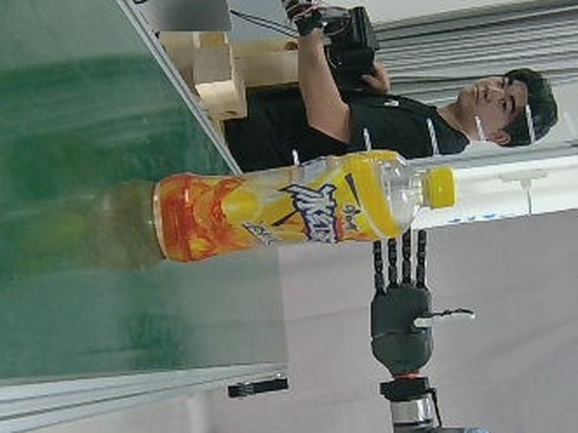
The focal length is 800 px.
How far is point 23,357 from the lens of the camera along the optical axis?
0.32 meters

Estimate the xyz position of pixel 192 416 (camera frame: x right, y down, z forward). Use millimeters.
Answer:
(-186, 387, 1537)

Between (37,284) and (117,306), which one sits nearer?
(37,284)

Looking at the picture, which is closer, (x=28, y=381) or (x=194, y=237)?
(x=28, y=381)

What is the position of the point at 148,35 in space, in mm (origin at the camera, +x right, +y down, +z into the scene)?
(-109, -141, 650)

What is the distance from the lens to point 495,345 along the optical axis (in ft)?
5.83

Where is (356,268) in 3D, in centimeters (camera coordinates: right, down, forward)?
(15.5, 12.1, 184.3)

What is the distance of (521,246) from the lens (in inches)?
71.22

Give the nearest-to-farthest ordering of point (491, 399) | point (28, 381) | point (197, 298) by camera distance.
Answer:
1. point (28, 381)
2. point (197, 298)
3. point (491, 399)

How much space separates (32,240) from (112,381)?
0.393 feet

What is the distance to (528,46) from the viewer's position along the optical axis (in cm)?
307.3

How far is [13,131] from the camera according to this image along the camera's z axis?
34.2 cm

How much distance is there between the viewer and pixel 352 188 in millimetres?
610

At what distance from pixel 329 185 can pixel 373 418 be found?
4.115ft

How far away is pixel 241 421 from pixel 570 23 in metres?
2.00

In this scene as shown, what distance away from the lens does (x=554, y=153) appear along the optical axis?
71.59 inches

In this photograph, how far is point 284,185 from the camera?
61.5 cm

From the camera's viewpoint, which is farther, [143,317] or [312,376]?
[312,376]

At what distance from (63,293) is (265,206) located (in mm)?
252

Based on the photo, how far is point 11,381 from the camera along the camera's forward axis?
0.31m

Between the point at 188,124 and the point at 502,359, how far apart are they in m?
1.21

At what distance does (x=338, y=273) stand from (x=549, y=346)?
50.2 centimetres

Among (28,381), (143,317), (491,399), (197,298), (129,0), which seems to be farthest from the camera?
(491,399)
